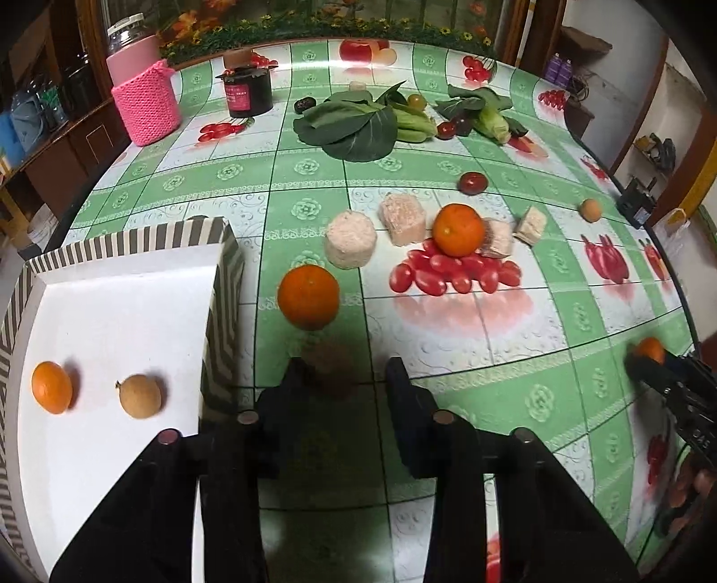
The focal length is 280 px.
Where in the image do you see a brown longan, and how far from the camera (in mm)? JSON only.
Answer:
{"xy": [140, 396], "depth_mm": 96}

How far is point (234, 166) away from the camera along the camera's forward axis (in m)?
0.210

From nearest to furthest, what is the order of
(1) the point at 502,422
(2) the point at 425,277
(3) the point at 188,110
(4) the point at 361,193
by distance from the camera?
(1) the point at 502,422, (2) the point at 425,277, (4) the point at 361,193, (3) the point at 188,110

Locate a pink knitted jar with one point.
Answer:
(146,96)

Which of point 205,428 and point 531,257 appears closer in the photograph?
point 205,428

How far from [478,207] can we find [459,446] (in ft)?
0.615

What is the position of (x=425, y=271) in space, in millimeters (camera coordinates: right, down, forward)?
(48, -13, 161)

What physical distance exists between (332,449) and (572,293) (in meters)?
0.199

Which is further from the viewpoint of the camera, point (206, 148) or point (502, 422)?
point (206, 148)

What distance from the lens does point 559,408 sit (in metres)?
0.117

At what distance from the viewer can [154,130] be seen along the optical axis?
0.780ft

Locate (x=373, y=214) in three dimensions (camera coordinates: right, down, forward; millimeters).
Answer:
(20, -55, 183)

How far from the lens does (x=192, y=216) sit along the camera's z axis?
0.590 feet

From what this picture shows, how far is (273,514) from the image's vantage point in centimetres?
9.2

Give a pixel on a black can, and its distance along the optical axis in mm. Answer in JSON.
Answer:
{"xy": [248, 91], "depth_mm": 239}

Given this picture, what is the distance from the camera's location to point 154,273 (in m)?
0.150

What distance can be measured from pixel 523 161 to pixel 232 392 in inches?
14.21

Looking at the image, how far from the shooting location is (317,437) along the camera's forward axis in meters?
0.114

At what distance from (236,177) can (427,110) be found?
26.3cm

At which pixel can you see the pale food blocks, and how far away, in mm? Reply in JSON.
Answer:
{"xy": [351, 238], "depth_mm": 148}

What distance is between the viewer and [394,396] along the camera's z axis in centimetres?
9.4

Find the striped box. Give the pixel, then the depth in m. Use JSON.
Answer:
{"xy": [222, 287], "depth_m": 0.117}
